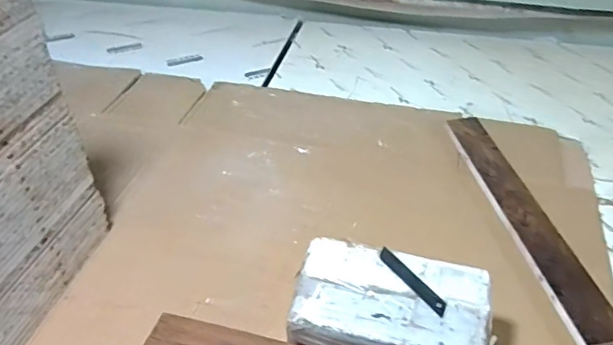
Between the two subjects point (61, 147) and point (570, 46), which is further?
point (570, 46)

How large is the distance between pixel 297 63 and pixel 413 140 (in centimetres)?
35.5

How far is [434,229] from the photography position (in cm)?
74.9

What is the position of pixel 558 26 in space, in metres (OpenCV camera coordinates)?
(0.564, -0.326, 1.150)

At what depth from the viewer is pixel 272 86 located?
105.7 cm

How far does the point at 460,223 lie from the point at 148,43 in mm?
841

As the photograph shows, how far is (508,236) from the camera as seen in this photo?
0.718 meters

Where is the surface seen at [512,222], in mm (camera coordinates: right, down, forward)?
(293, 71, 731)

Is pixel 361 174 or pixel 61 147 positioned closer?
pixel 61 147

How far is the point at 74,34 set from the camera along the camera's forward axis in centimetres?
125.6

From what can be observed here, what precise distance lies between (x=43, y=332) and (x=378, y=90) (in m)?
0.719

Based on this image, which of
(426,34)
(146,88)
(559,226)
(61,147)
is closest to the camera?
(61,147)

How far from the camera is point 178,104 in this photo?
99.6 cm

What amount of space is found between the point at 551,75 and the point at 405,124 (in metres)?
0.356

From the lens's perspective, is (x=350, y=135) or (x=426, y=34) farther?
(x=426, y=34)

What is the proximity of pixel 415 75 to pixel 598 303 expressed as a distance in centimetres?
59.1

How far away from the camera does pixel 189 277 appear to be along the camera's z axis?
2.236ft

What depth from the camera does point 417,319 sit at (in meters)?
0.523

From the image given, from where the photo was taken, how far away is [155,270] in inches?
26.91

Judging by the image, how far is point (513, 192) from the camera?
77.2 cm

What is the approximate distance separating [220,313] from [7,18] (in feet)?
1.345

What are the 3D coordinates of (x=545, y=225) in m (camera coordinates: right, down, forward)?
(0.333, 0.074, 0.720)

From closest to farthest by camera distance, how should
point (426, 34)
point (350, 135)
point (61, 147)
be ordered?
point (61, 147) → point (350, 135) → point (426, 34)
